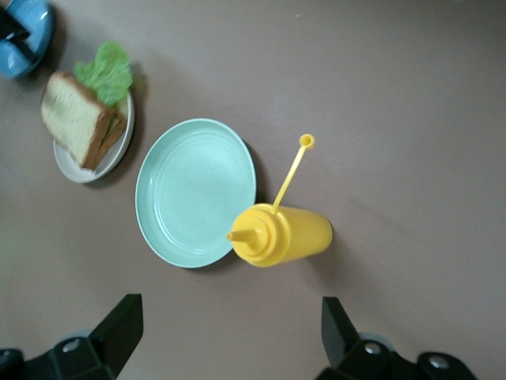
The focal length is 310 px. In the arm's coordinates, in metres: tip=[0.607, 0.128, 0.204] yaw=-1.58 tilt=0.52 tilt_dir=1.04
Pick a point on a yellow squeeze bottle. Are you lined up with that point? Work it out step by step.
Yellow squeeze bottle: at (269, 235)
Spot straight below the gripper: (324, 265)
Offset right in the picture ≈ -0.001 m
Offset up in the picture ≈ 0.035 m
Picture right, in the arm's axes = (cos(yaw), sin(yaw)) = (cos(-1.58), sin(-1.58)) = (-0.009, -1.000)
Picture up, in the arm's axes = (-sin(yaw), cos(yaw)) = (1.000, -0.009)
Move = offset right · picture right + offset up · picture up = -0.001 · (-0.009, -1.000) + 0.035 · (1.000, -0.009) = (0.035, 0.001) m
New position = tip + move = (0.607, 0.128) + (0.035, 0.001) = (0.642, 0.129) m
Distance to move = √(0.035² + 0.001²) = 0.035 m
Lined up (within 0.02 m)? 0.035 ≥ 0.02, so no
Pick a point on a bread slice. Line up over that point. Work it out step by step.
Bread slice: at (87, 127)
Spot straight below the gripper: (324, 265)
Offset right in the picture ≈ -0.364 m
Offset up in the picture ≈ 0.211 m
Picture right, in the arm's axes = (cos(yaw), sin(yaw)) = (cos(-1.58), sin(-1.58)) = (-0.009, -1.000)
Picture up, in the arm's axes = (-sin(yaw), cos(yaw)) = (1.000, -0.009)
Move = offset right · picture right + offset up · picture up = -0.364 · (-0.009, -1.000) + 0.211 · (1.000, -0.009) = (0.214, 0.362) m
New position = tip + move = (0.607, 0.128) + (0.214, 0.362) = (0.821, 0.490) m
Distance to move = √(0.214² + 0.362²) = 0.421 m
Lined up before moving (within 0.02 m)? 0.421 ≥ 0.02, so no
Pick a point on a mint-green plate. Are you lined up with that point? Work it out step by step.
Mint-green plate: at (198, 180)
Spot straight below the gripper: (324, 265)
Offset right in the picture ≈ -0.171 m
Offset up in the picture ≈ 0.111 m
Picture right, in the arm's axes = (cos(yaw), sin(yaw)) = (cos(-1.58), sin(-1.58)) = (-0.009, -1.000)
Picture up, in the arm's axes = (-sin(yaw), cos(yaw)) = (1.000, -0.009)
Move = offset right · picture right + offset up · picture up = -0.171 · (-0.009, -1.000) + 0.111 · (1.000, -0.009) = (0.113, 0.170) m
New position = tip + move = (0.607, 0.128) + (0.113, 0.170) = (0.720, 0.298) m
Distance to move = √(0.113² + 0.170²) = 0.204 m
Lined up (within 0.02 m)? 0.204 ≥ 0.02, so no
